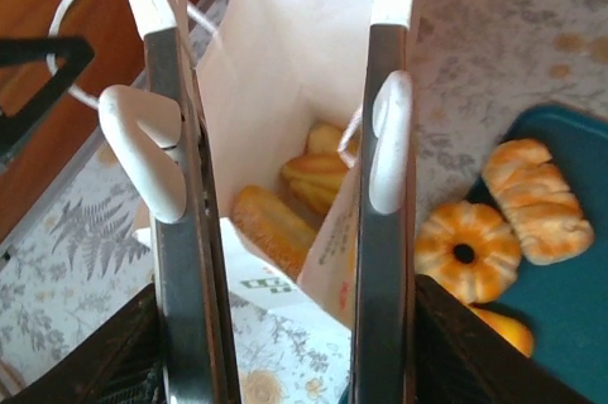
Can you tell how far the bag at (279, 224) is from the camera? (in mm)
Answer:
373 millimetres or so.
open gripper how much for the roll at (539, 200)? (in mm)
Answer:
Close to 59 millimetres.
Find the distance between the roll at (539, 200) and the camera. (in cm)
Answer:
41.7 centimetres, roughly.
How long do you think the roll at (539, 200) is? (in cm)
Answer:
around 11.1 centimetres
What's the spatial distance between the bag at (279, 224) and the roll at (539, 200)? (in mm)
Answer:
The distance is about 225 millimetres.
